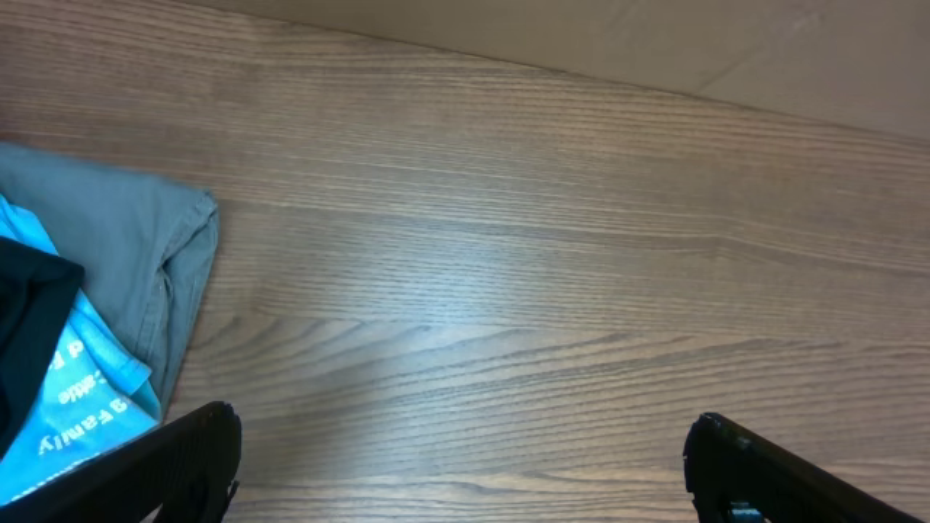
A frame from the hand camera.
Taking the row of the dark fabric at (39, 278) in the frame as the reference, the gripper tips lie below it.
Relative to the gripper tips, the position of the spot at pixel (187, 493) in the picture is lower.
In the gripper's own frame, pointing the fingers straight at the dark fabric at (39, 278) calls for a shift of 21.5 centimeters to the left and 3.9 centimeters down.
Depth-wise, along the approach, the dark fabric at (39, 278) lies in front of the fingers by 13.7 centimeters.
